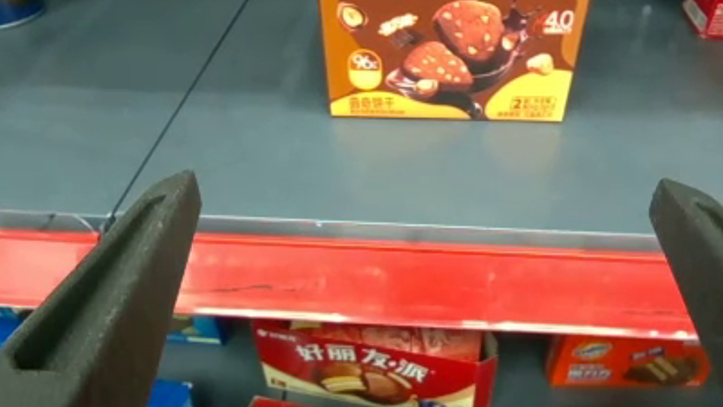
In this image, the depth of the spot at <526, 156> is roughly 31.7 centimetres.
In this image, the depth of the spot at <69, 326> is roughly 8.7 centimetres.
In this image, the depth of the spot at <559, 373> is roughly 66.8 centimetres.
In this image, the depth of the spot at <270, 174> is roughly 31.6 centimetres.
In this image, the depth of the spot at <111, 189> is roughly 31.3 centimetres.
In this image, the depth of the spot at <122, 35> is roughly 46.0 centimetres.
